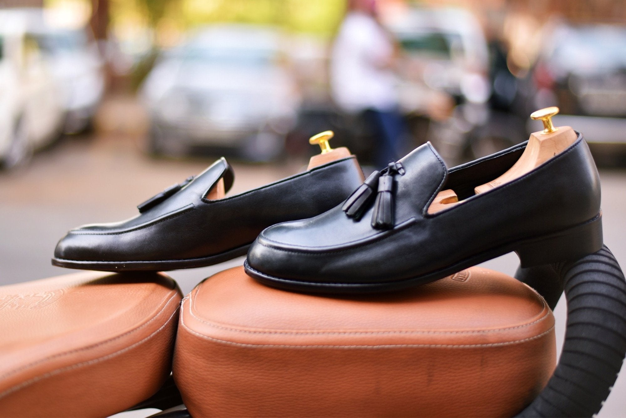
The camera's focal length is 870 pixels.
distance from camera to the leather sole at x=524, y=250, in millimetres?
681 millimetres
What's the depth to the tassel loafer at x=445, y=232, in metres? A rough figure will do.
0.66 metres
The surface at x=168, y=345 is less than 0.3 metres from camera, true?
no
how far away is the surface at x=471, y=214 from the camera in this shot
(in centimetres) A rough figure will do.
66 centimetres
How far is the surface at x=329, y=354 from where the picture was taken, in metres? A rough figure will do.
0.64 metres
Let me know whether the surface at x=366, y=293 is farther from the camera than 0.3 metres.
yes
